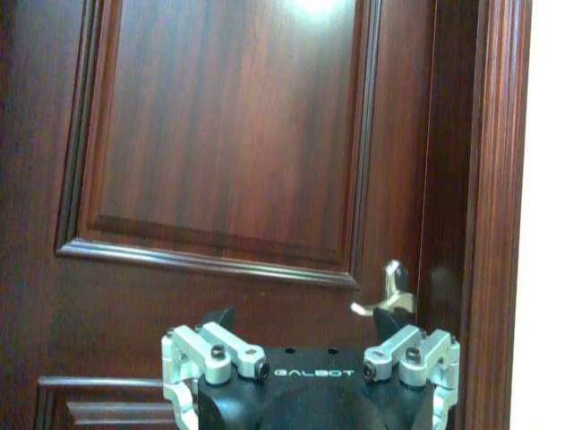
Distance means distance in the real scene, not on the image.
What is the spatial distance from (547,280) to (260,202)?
47.2 centimetres

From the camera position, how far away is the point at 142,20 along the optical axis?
424mm

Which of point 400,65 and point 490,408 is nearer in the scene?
point 490,408

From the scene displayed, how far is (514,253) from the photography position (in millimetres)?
419

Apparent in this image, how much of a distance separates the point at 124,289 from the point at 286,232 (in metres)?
0.241

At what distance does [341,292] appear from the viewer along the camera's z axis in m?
0.480

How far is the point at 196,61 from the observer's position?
44.0 centimetres

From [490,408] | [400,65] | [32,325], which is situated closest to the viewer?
[32,325]

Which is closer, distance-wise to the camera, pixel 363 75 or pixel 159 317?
pixel 159 317

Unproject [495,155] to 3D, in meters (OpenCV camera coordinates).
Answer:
(0.306, -0.070, 0.429)

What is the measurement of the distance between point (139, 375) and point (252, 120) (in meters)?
0.325

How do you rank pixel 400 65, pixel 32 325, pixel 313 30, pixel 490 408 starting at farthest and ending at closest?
pixel 400 65 > pixel 313 30 > pixel 490 408 > pixel 32 325

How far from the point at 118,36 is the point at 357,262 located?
447 mm

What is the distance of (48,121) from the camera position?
0.390 meters

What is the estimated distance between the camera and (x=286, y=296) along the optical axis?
45.9cm

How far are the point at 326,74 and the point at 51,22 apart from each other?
0.399 metres

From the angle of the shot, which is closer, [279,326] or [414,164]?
[279,326]

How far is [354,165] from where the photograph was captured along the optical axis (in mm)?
496

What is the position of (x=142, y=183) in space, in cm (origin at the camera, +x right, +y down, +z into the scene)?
(-21.3, -3.8, 41.6)

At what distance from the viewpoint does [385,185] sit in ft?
1.669

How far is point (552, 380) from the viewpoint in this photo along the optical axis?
18.28 inches

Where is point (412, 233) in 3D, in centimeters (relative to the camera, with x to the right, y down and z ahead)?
(21.8, 2.0, 51.8)

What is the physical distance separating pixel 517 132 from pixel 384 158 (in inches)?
7.57
